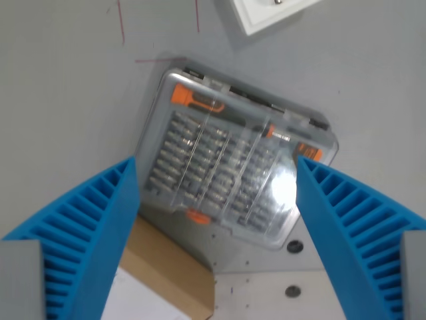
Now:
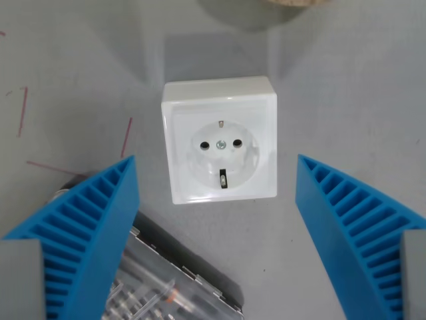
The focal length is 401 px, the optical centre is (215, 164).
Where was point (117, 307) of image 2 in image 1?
[231, 153]
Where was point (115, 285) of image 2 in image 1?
[226, 134]
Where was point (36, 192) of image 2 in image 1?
[147, 84]
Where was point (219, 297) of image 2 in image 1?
[309, 123]
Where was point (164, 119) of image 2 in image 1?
out of view
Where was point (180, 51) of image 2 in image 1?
out of view
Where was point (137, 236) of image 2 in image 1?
[230, 90]
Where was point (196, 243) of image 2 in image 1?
[275, 87]
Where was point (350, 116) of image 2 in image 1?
out of view
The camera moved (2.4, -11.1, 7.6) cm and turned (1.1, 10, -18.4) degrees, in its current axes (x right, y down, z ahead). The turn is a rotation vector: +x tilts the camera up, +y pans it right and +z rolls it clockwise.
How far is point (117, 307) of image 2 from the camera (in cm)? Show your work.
Same point in image 1: (231, 153)
Lens distortion: small
Corrected for the turn = (231, 153) rotated by (-1.1, -10, 18.4) degrees = (163, 155)
Parallax in y = 155 - 307 = -152 px
Pixels from centre = 155 - 164 = -9 px
Depth = (focal length · move down - pixels from centre · move ahead) / parallax = (401 · (-11.1) - (-9) · 7.6) / (-152) = (-4451.1 - (-68.4)) / (-152) = -4382.7 / (-152) = 28.8 cm
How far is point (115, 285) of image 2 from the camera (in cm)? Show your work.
Same point in image 1: (226, 134)
Lens distortion: small
Corrected for the turn = (226, 134) rotated by (-1.1, -10, 18.4) degrees = (165, 135)
Parallax in y = 135 - 285 = -150 px
Pixels from centre = 135 - 164 = -29 px
Depth = (focal length · move down - pixels from centre · move ahead) / parallax = (401 · (-11.1) - (-29) · 7.6) / (-150) = (-4451.1 - (-220.4)) / (-150) = -4230.7 / (-150) = 28.2 cm
